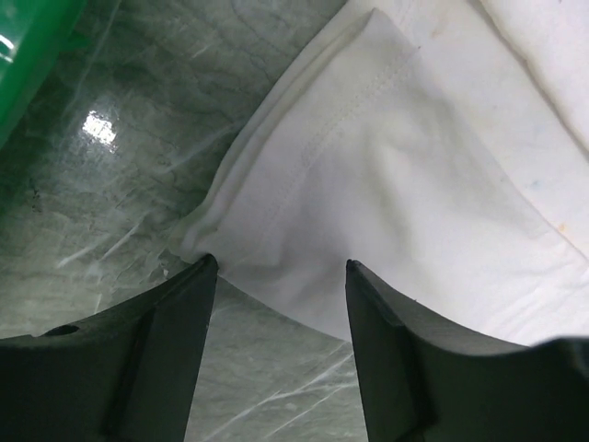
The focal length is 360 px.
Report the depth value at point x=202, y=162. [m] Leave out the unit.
0.132

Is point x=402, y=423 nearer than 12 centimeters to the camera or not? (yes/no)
Yes

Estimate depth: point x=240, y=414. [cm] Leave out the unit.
20.6

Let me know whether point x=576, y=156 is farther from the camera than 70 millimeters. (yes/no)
Yes

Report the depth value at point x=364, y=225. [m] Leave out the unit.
0.165

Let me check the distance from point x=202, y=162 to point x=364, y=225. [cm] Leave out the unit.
7.7

